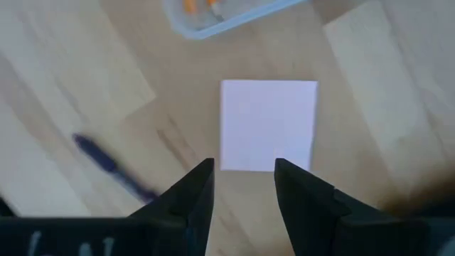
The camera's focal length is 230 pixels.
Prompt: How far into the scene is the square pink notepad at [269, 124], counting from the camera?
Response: 19.2 centimetres

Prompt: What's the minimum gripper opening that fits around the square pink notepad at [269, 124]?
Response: 7.9 centimetres

